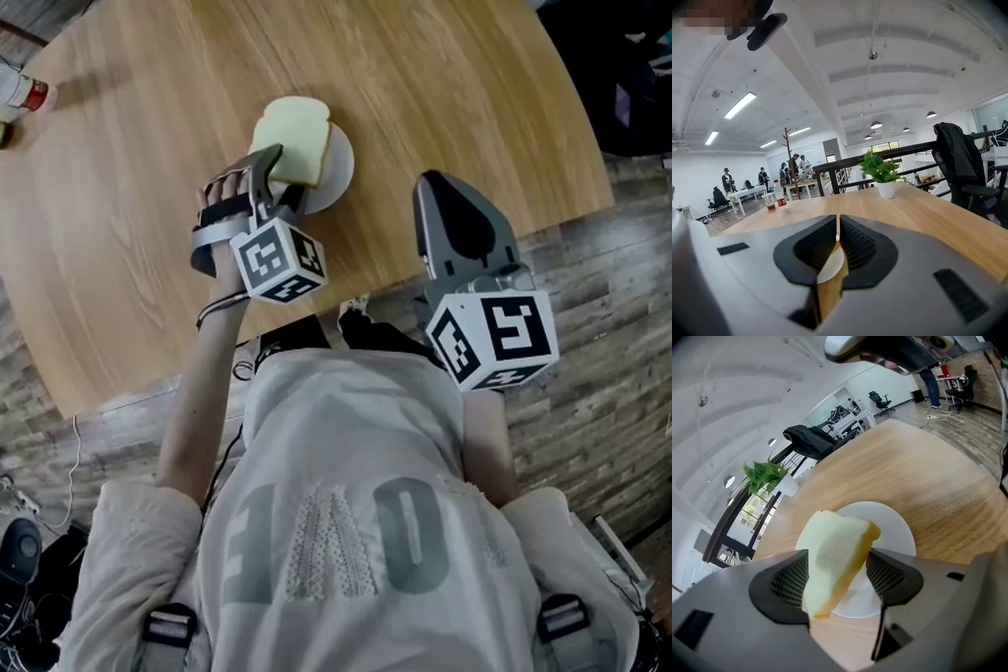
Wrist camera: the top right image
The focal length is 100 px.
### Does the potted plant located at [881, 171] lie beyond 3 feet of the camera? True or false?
false

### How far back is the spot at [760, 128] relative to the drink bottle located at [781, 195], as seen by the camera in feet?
Subtracting the depth of the drink bottle located at [781, 195] from that of the spot at [760, 128] gives 12 feet.

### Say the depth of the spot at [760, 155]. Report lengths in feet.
By my estimate, the spot at [760, 155] is 19 feet from the camera.

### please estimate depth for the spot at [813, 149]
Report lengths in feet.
Relative to the camera, the spot at [813, 149] sits at a depth of 18 feet.

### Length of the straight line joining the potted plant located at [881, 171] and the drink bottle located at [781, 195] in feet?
Straight-line distance, the potted plant located at [881, 171] to the drink bottle located at [781, 195]: 2 feet.

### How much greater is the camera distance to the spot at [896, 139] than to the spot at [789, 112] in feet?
Compared with the spot at [789, 112], the spot at [896, 139] is farther from the lens by 8 feet.

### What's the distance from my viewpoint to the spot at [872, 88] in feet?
The estimated depth of the spot at [872, 88] from the camera is 11 feet.

